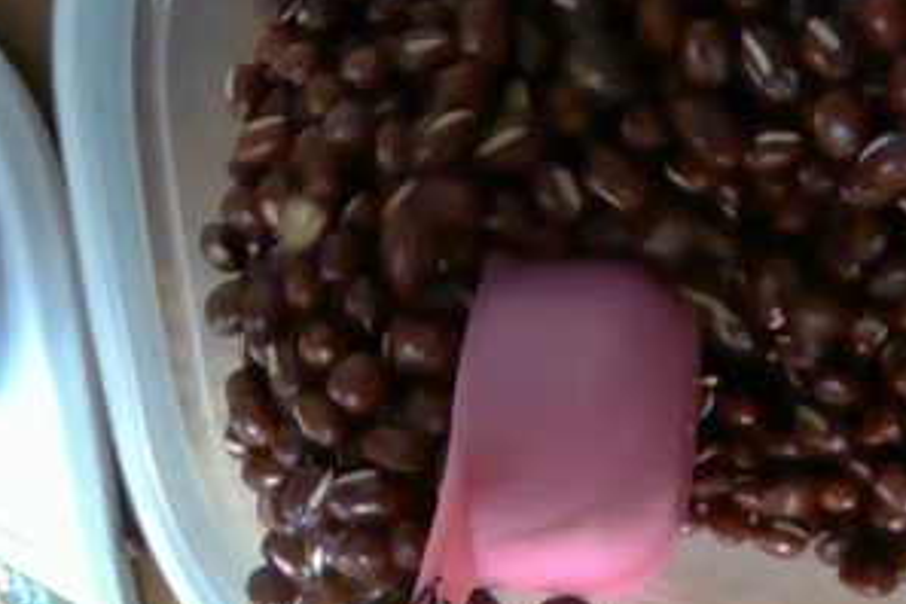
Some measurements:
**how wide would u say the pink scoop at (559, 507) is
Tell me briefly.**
The pink scoop at (559, 507) is roughly 26 mm across.

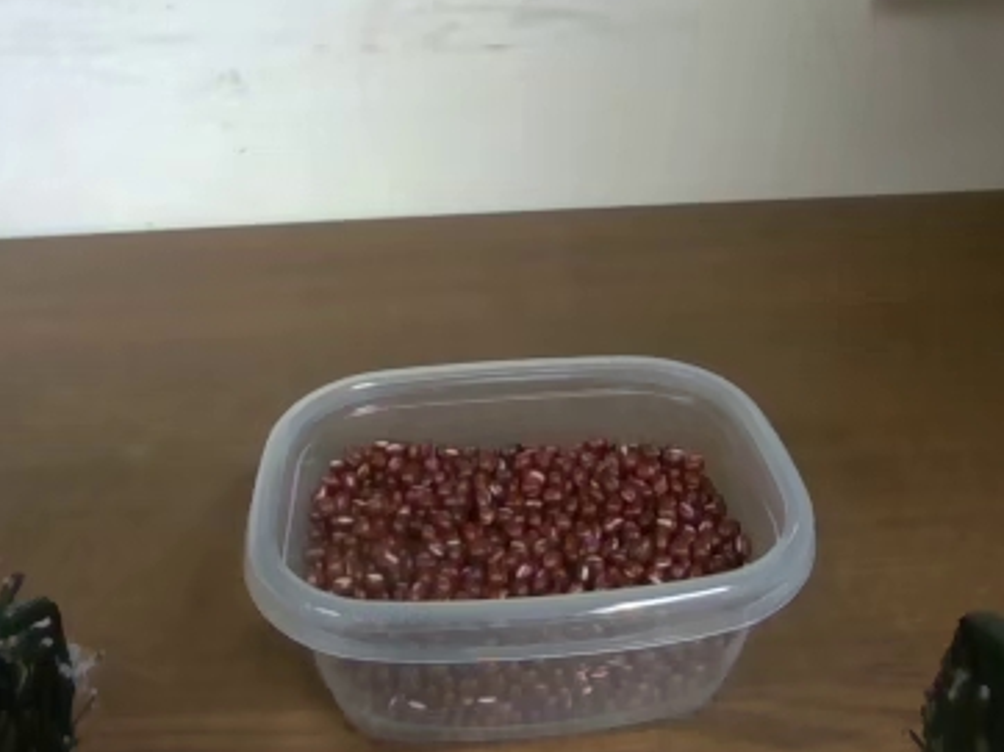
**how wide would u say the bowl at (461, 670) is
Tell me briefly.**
The bowl at (461, 670) is roughly 156 mm across.

